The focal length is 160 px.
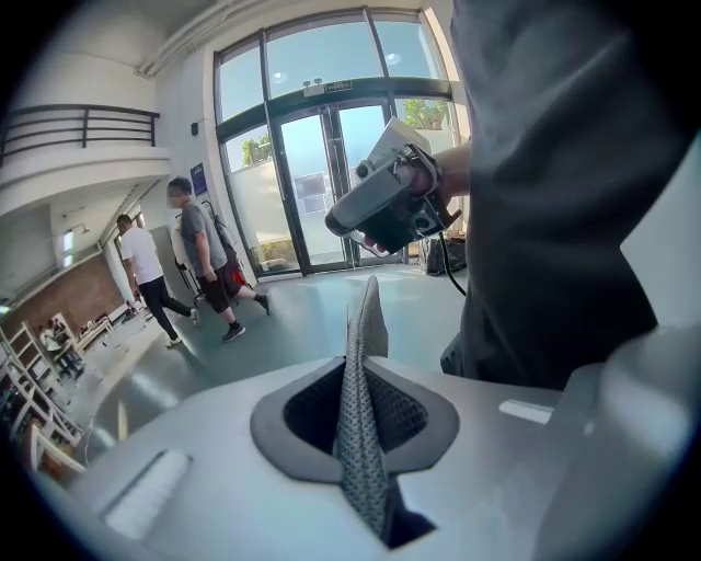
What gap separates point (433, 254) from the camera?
6.382ft

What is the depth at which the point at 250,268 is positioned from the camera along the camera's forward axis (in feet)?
8.307

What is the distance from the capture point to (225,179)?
1.957 meters

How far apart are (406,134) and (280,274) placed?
2793 millimetres

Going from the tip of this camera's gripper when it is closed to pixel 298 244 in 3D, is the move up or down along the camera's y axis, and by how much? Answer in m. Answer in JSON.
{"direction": "up", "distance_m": 0.522}

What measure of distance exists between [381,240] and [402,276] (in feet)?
6.801

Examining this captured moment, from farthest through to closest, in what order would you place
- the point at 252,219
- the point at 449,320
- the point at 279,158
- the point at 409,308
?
the point at 252,219 → the point at 279,158 → the point at 409,308 → the point at 449,320

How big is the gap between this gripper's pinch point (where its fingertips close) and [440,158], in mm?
283

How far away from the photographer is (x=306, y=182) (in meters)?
2.062

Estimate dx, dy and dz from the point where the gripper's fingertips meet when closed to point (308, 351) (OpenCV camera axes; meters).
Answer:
(-0.367, 0.596, 1.207)

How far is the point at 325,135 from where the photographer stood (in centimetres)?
176.3

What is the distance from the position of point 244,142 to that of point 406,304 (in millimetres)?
3130

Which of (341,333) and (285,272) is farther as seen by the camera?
(285,272)

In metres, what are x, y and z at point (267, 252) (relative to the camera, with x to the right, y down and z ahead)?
(-1.368, -0.382, 2.560)

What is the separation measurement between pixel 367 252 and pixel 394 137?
7.676 feet

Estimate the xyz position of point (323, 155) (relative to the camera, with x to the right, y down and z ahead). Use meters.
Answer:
(-0.353, -1.604, 1.895)

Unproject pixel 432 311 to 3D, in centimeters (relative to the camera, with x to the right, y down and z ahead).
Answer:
(80.1, 35.6, 149.9)

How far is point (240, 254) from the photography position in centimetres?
231.5

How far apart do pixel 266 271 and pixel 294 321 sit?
147.6 centimetres

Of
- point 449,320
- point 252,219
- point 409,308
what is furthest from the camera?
point 252,219

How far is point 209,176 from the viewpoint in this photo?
1702 mm

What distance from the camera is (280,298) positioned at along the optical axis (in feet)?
6.972

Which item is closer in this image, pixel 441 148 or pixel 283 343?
pixel 283 343

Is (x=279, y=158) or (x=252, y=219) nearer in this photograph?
(x=279, y=158)

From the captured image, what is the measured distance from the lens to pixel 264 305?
1867 millimetres

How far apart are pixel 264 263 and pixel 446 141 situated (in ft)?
11.130

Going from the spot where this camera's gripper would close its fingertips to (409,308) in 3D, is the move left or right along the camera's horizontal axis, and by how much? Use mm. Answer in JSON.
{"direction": "right", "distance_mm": 587}
